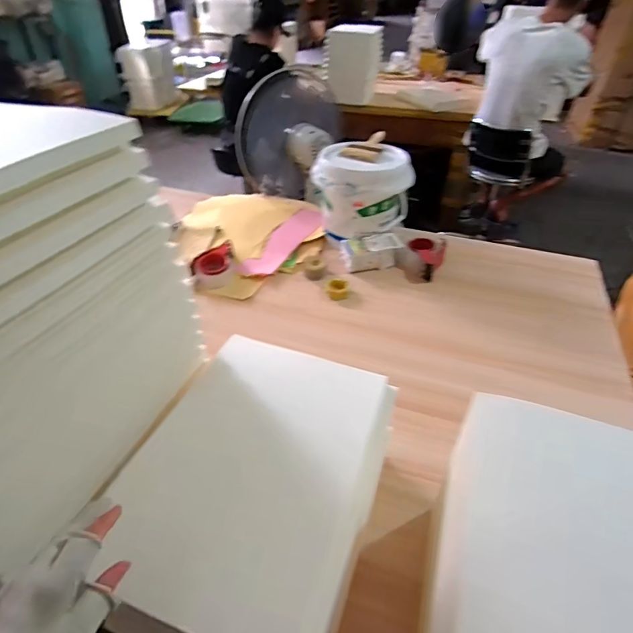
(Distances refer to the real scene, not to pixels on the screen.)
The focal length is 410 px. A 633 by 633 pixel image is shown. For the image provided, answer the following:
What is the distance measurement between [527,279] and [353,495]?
79.8 cm

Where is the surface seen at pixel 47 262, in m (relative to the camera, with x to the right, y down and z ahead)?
(-0.264, -0.053, 0.408)

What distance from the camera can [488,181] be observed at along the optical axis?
2.297 meters

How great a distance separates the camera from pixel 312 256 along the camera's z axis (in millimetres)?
1184

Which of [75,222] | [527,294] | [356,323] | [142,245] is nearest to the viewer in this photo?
[75,222]

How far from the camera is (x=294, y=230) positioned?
1.242m

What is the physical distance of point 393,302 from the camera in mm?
1147

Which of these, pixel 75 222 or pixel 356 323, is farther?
pixel 356 323

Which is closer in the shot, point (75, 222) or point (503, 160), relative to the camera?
point (75, 222)

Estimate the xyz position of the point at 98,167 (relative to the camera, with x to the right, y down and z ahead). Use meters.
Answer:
(-0.233, -0.160, 0.444)

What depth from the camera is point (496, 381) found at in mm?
1031

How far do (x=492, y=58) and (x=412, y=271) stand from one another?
156.7 centimetres

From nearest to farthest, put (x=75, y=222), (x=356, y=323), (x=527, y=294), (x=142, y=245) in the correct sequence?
1. (x=75, y=222)
2. (x=142, y=245)
3. (x=527, y=294)
4. (x=356, y=323)

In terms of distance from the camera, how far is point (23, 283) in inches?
15.28

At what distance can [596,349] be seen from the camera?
3.005ft

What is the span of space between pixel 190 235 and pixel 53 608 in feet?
3.444

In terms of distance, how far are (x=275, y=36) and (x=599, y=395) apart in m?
2.322

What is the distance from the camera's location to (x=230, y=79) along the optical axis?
218.0 cm

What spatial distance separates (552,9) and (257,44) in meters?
1.493

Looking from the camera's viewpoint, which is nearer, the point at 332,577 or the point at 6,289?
the point at 6,289

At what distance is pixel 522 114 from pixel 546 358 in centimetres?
151.5

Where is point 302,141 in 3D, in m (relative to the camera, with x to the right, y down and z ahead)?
(-0.045, -0.574, 1.357)

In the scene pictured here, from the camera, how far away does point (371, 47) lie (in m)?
2.291
